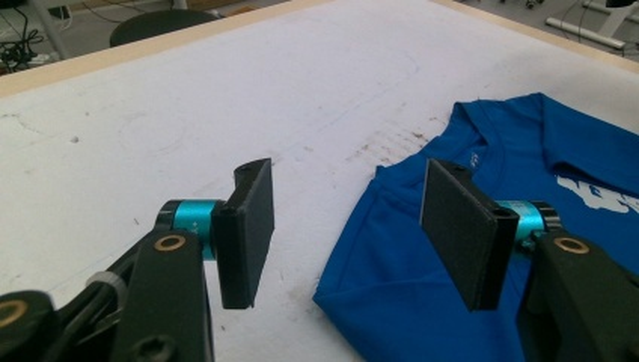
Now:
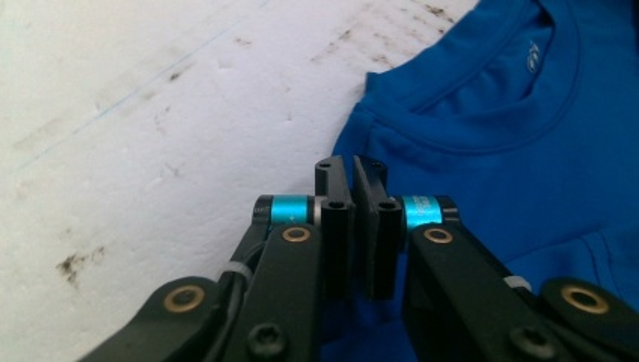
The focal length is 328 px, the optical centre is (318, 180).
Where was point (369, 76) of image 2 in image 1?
[378, 167]
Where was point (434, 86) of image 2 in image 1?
[416, 174]
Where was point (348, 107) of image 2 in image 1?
[366, 183]
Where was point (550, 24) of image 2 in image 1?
[485, 144]
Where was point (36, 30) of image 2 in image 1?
[201, 140]
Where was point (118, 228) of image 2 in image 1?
hidden
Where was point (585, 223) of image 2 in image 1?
hidden
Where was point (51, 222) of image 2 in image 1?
hidden
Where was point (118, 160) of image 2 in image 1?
hidden
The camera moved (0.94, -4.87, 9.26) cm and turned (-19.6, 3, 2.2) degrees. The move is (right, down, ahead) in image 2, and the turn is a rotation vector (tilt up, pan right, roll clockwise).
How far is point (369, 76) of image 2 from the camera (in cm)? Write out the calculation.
In image 1: (378, 167)
Lens distortion: small
With the camera's turn undone = (378, 167) rotated by (19.6, -3, -2.2) degrees = (361, 47)
Shift in y = 47 − 76 = -29 px
Pixels from centre = 47 − 180 = -133 px
Depth = (focal length × move down − pixels from centre × move ahead) / shift = (328 × (-4.87) − (-133) × 9.26) / (-29) = (-1597.36 − (-1231.58)) / (-29) = -365.78 / (-29) = 12.6 cm
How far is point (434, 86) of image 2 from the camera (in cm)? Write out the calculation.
In image 1: (416, 174)
Lens distortion: small
With the camera's turn undone = (416, 174) rotated by (19.6, -3, -2.2) degrees = (401, 54)
Shift in x = 401 − 434 = -33 px
Pixels from centre = 401 − 318 = 83 px
Depth = (focal length × move right − pixels from centre × move ahead) / shift = (328 × 0.94 − 83 × 9.26) / (-33) = (308.32 − 768.58) / (-33) = -460.26 / (-33) = 13.9 cm
